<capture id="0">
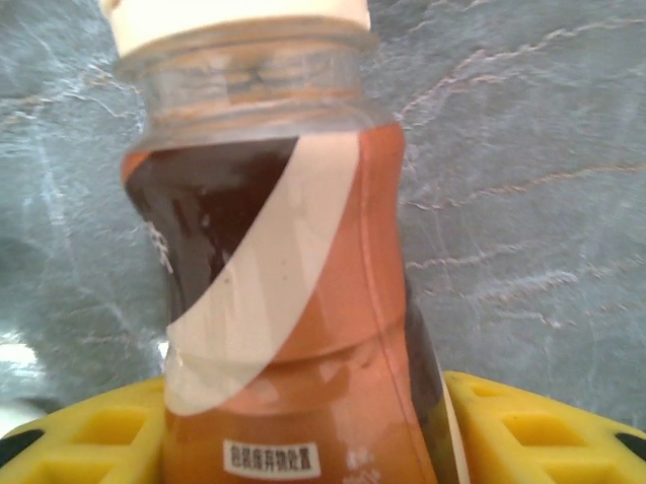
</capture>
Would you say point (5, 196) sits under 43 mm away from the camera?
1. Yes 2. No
2.
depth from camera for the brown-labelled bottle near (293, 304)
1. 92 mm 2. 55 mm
2.
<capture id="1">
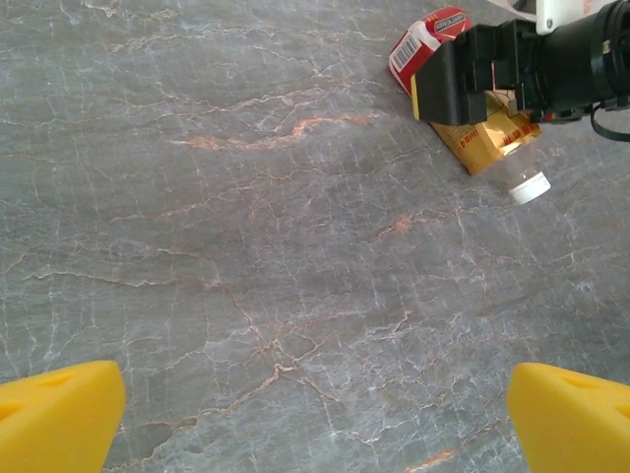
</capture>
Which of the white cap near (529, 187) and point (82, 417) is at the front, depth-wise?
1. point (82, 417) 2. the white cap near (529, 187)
1.
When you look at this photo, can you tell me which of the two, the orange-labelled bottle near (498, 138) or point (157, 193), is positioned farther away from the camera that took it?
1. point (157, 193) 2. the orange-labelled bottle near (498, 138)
2.
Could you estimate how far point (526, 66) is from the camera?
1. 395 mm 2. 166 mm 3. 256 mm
3.
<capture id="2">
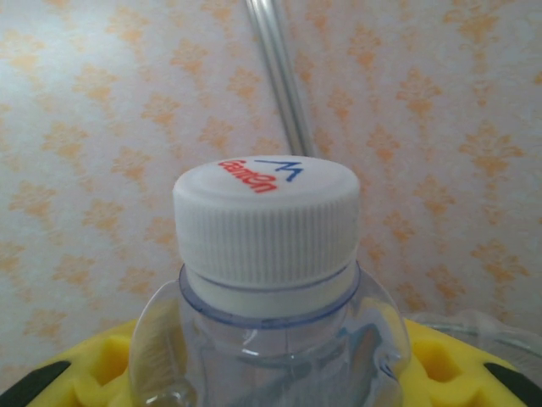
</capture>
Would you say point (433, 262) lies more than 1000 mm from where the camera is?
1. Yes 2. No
2.
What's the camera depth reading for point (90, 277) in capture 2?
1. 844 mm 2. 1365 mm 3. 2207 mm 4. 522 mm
4.
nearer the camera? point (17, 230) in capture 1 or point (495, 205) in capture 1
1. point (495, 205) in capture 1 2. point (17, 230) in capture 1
2.
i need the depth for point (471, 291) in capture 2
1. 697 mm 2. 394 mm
2.
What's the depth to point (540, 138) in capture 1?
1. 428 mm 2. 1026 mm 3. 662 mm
1.
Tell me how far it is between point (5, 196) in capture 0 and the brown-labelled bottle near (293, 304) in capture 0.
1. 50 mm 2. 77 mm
2.
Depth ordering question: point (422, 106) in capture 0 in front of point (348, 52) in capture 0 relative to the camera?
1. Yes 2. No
2.
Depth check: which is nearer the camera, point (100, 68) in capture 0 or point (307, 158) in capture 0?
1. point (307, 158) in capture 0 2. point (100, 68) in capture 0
1.
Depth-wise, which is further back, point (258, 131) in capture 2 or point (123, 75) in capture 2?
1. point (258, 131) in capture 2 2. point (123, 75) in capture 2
1.
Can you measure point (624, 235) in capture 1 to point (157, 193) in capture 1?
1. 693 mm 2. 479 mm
2.
